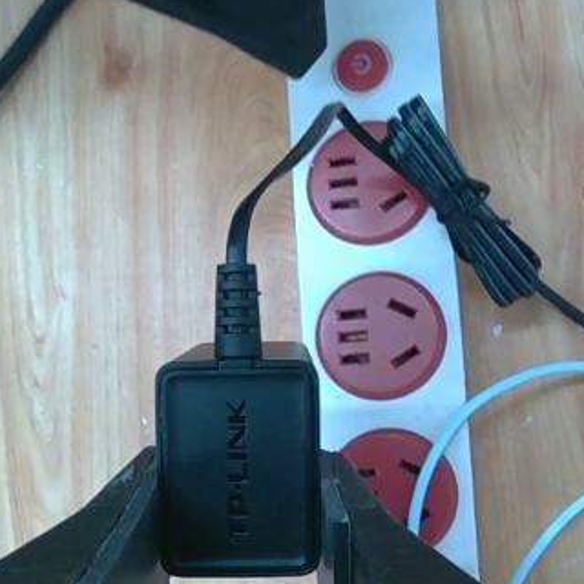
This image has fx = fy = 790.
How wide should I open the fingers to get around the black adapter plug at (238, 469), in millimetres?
Around 26 mm across.

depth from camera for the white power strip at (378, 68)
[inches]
Estimated at 9 in.

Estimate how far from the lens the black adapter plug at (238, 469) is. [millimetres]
Close to 125 mm.

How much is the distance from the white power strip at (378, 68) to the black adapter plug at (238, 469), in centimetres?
It's about 15 cm.

